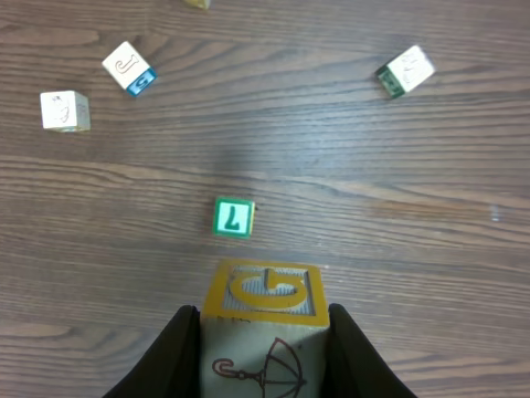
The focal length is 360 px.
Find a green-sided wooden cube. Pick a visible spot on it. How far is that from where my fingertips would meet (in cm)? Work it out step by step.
Where the fingertips would meet: pixel (248, 326), depth ≈ 9.5 cm
Green-sided wooden cube: pixel (234, 213), depth ≈ 28.2 cm
Ahead = object depth - fingertip depth = 28.2 - 9.5 = 18.7 cm
Right of the fingertips ≈ -1.3 cm
Down from the fingertips ≈ -2.3 cm
Straight-line distance = √(ahead² + right² + down²) = √(18.7² + (-1.3)² + (-2.3)²) = 18.9 cm
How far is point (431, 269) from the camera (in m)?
0.347
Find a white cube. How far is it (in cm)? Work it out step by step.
Position in the image: (65, 104)
Edge pixels: (64, 91), (66, 130)
Size in the image = √((66 - 64)² + (130 - 91)²) = 39 px
True size ≈ 3.4 cm
Distance = focal length × true size / size in the image = 360 × 3.4 / 39 = 31.4 cm
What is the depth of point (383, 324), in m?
0.350
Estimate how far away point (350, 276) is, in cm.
34.7
